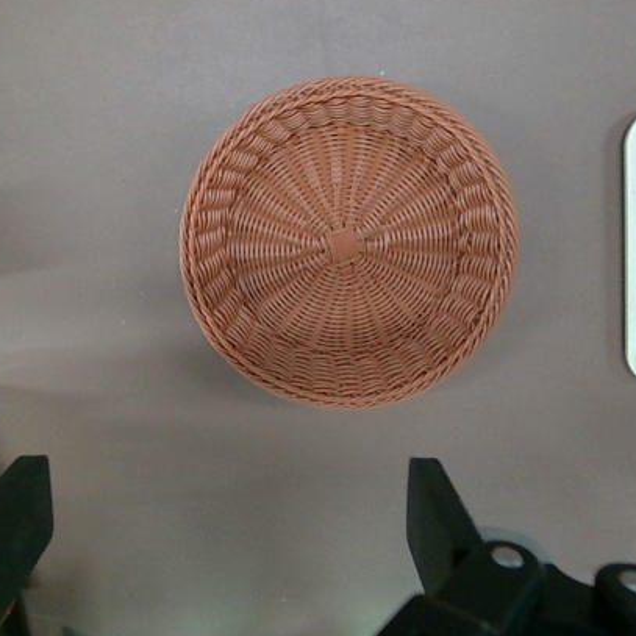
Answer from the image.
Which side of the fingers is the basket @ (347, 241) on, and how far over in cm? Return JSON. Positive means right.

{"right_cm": 7.8}

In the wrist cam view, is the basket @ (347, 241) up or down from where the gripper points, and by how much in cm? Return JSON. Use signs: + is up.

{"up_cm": 1.3}

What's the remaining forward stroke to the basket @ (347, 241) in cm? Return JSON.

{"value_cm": 41.1}

